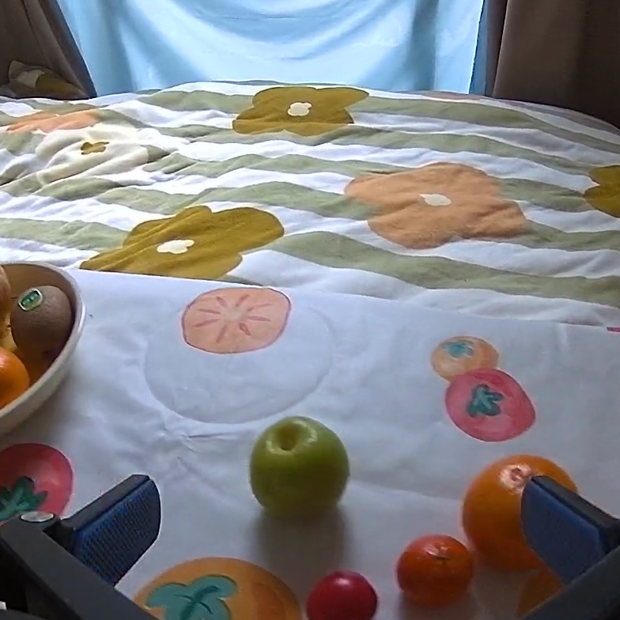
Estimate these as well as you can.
- In OpenGL-style texture coordinates with v = 0 at the bottom of the image, which has the smaller v, the orange at 493,500 or the kiwi at 40,315?
= the orange
- If a card slides sideways across the lens and the orange at 493,500 is still visible after the kiwi at 40,315 is hidden, which side did the card come from, right or left?
= left
- A person facing the same way as the camera: which side of the green apple at 299,468 is the orange at 493,500 on for them, left or right?
= right
- Nudge the green apple at 299,468 a little leftward in the picture: are the kiwi at 40,315 and the green apple at 299,468 then closer together or further apart?
= closer together
- A scan reads the image's pixels row by row starting from the top. Which does it reach first, the orange at 493,500 or the kiwi at 40,315?
= the kiwi
